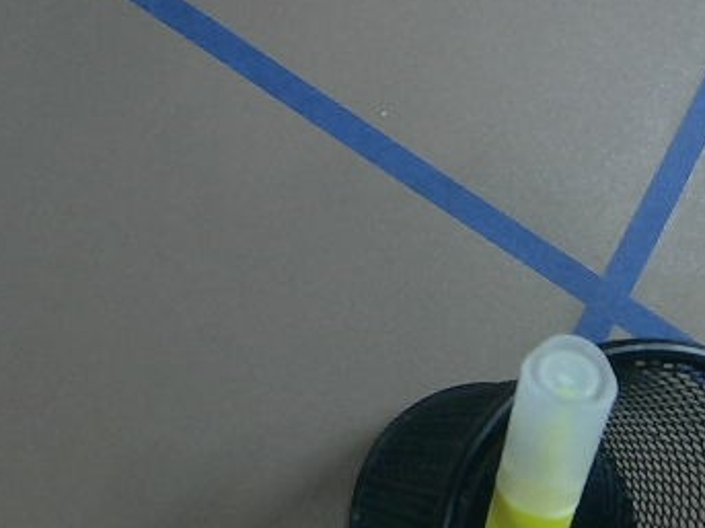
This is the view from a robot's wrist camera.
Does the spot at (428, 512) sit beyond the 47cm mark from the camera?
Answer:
No
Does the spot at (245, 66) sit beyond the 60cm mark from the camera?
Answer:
No
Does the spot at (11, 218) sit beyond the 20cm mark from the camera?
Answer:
Yes
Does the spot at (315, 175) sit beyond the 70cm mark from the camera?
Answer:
No
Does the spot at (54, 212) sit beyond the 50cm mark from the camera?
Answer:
No
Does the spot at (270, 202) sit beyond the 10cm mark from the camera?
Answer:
Yes
